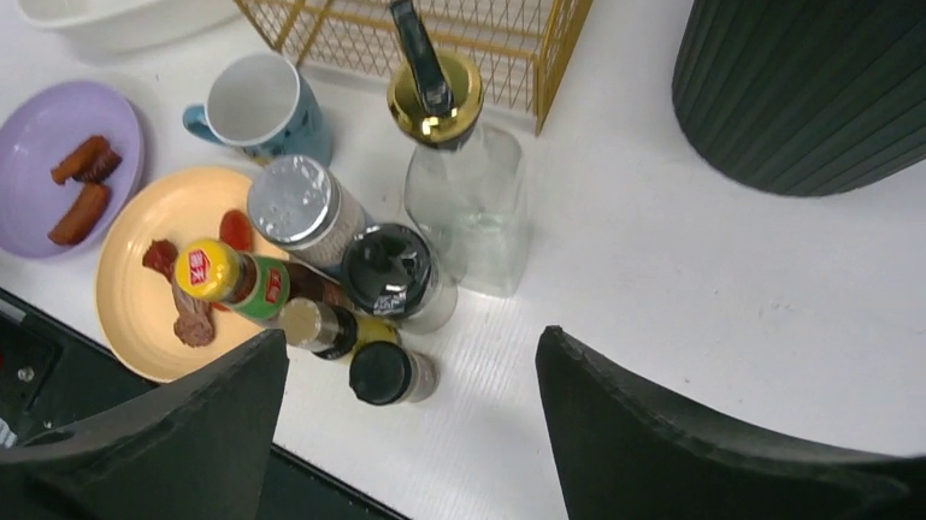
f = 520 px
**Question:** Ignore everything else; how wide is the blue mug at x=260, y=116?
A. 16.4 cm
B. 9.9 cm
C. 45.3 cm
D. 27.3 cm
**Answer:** B

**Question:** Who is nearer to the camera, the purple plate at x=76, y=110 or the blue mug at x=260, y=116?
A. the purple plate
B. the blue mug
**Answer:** B

